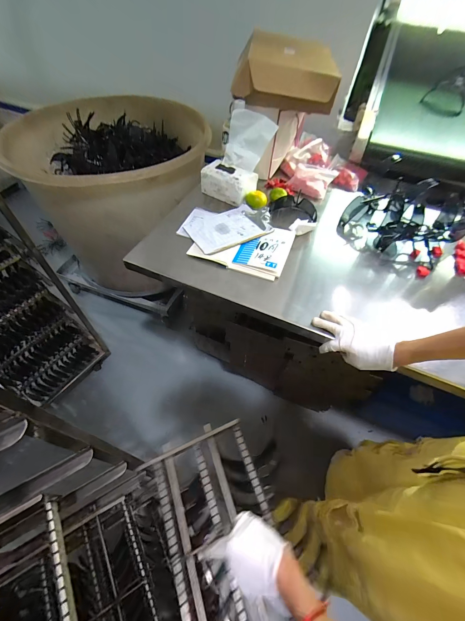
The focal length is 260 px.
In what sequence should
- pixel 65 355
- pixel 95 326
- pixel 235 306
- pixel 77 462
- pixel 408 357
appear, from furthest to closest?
pixel 95 326 → pixel 65 355 → pixel 235 306 → pixel 408 357 → pixel 77 462

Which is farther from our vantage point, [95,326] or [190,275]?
[95,326]

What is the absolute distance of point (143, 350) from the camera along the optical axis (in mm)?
1398

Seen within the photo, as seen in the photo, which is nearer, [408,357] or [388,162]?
[408,357]

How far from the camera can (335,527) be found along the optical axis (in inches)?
20.90

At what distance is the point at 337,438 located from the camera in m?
1.177

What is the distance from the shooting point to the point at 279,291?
1.158 meters

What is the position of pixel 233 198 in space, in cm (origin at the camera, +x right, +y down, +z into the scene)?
(0.3, -33.8, 79.7)

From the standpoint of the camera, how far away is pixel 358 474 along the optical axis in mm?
729

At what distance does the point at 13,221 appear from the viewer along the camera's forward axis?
708mm

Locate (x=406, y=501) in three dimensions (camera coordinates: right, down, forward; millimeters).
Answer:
(278, 306, 422)

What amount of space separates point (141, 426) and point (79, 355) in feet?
1.407

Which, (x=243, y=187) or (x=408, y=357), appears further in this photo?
(x=243, y=187)

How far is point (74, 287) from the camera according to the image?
158.3 centimetres

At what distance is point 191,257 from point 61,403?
1020 mm

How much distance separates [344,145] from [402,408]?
107.3 centimetres

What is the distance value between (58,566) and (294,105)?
3.572 ft

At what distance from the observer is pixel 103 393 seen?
4.112ft

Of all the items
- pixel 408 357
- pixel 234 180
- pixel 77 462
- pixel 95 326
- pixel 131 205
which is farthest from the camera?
pixel 95 326

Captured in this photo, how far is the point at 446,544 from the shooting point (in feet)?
1.028

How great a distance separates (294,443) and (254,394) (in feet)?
0.906

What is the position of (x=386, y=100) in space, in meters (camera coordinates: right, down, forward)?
(0.565, -0.772, 0.968)

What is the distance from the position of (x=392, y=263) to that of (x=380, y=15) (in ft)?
2.989
